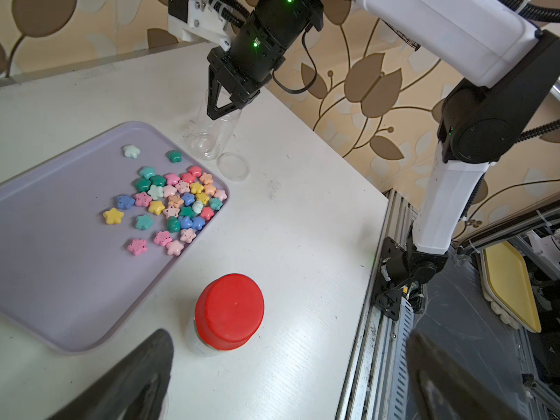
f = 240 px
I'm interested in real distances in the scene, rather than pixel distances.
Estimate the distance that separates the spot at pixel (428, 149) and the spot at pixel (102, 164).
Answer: Straight-line distance, the spot at pixel (428, 149) to the spot at pixel (102, 164): 76.2 cm.
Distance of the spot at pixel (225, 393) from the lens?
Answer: Seen from the camera, the spot at pixel (225, 393) lies at a depth of 31.3 cm.
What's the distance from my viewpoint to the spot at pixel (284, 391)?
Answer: The camera sees the spot at pixel (284, 391) at a depth of 34.3 cm.
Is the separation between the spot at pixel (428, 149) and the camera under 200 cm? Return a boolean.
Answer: True
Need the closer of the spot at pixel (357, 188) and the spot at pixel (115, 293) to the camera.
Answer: Of the two, the spot at pixel (357, 188) and the spot at pixel (115, 293), the one nearest the camera is the spot at pixel (115, 293).
